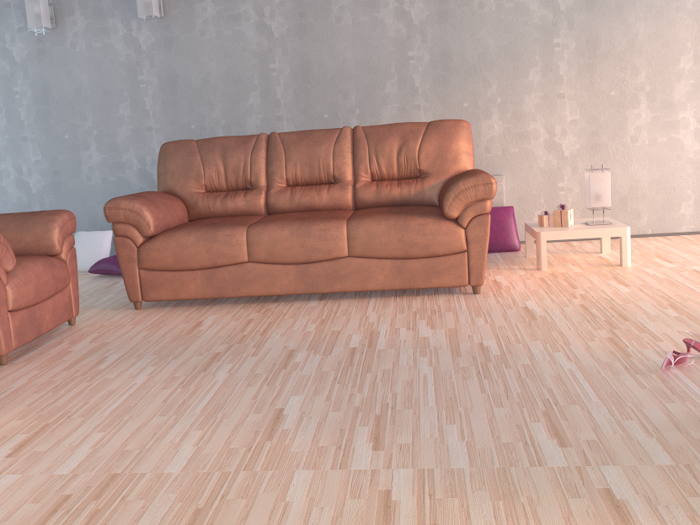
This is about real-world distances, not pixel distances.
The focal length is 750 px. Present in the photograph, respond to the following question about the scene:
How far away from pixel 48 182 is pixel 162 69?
1.33 meters

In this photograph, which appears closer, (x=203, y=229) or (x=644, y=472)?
(x=644, y=472)

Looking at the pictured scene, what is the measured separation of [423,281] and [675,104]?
270 cm

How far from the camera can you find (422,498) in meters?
1.86

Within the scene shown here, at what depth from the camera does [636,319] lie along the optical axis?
3.36 meters

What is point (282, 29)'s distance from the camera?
18.4 feet

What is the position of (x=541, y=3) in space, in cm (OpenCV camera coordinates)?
(138, -187, 542)

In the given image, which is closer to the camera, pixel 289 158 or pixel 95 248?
pixel 289 158

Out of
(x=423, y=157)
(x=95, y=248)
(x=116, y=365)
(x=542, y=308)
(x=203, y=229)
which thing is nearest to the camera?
(x=116, y=365)

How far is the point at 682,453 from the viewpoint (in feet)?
6.63

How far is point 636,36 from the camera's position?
5409 mm

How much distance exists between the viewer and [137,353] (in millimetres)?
3340

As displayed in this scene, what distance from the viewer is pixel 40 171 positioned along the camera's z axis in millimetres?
5954

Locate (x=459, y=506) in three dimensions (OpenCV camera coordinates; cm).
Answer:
(26, 58, 181)

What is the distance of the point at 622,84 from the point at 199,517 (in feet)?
15.5

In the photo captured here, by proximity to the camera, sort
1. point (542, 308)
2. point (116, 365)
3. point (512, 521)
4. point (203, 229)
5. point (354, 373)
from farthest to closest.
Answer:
point (203, 229)
point (542, 308)
point (116, 365)
point (354, 373)
point (512, 521)

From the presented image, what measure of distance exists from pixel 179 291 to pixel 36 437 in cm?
184

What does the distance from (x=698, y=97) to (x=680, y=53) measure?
0.34 m

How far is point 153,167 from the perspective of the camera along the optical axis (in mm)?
5870

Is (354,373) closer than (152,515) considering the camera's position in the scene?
No

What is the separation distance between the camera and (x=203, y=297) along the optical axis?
4.20 metres

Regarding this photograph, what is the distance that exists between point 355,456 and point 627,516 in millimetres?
729

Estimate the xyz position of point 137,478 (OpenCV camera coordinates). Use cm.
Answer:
(-59, 60, 206)
